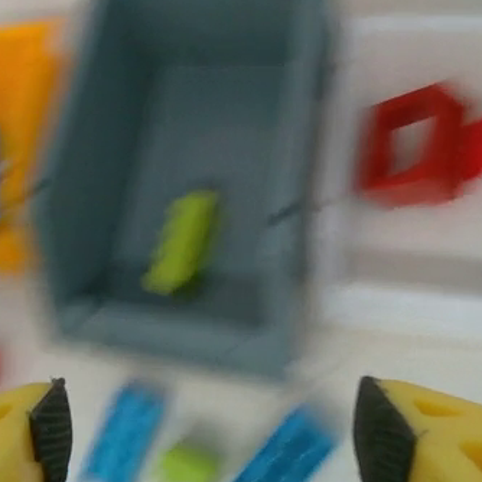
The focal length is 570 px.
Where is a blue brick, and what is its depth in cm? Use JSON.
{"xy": [287, 461], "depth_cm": 31.9}
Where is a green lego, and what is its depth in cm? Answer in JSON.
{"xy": [188, 468], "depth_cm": 32.2}
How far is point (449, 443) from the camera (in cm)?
6.7
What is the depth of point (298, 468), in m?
0.316
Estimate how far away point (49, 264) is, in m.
0.330
